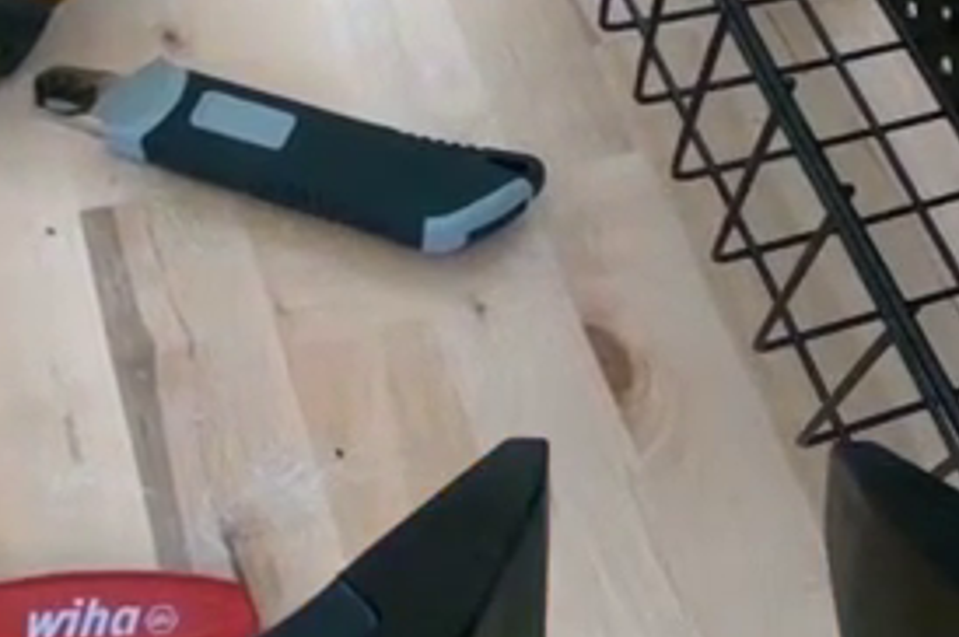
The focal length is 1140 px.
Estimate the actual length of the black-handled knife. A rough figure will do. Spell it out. one hundred forty-nine millimetres
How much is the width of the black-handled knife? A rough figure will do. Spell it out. thirty millimetres
